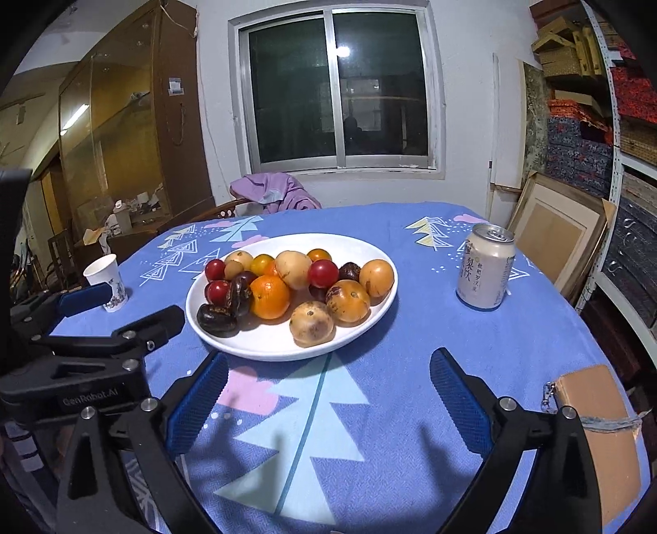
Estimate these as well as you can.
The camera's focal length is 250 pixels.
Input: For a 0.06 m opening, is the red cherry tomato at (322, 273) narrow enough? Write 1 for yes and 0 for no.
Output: 1
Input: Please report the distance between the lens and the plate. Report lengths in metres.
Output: 0.246
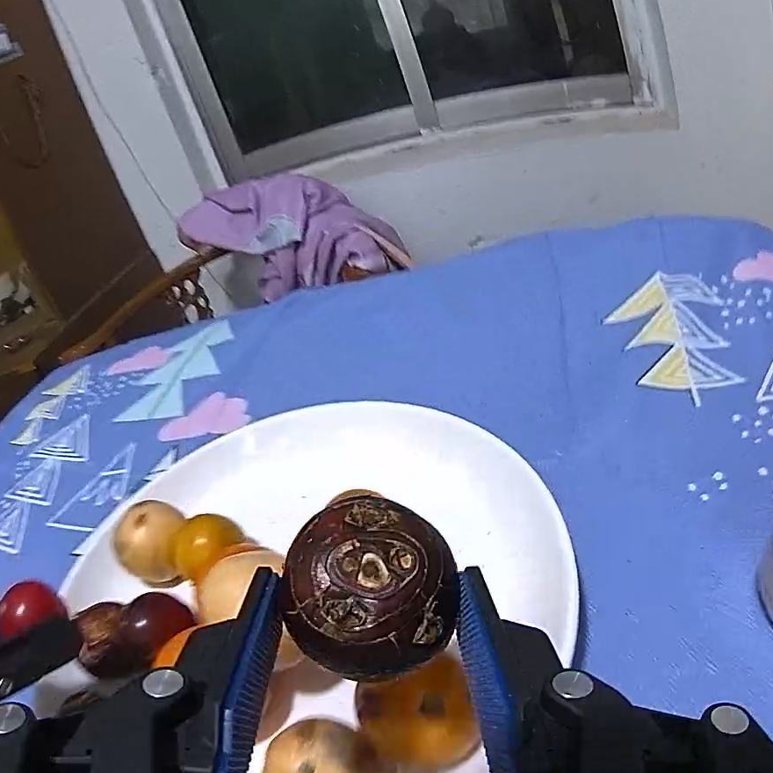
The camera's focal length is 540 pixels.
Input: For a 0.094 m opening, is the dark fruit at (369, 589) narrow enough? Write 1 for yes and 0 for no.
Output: 1
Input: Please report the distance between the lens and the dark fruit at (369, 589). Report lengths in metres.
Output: 0.111
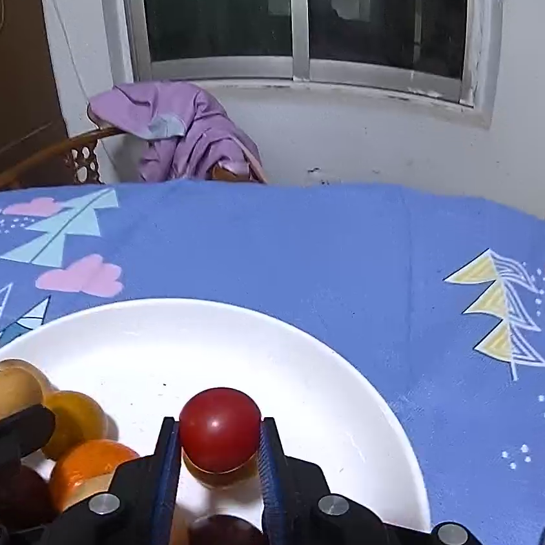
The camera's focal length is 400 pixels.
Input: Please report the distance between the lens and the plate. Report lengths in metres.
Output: 0.235
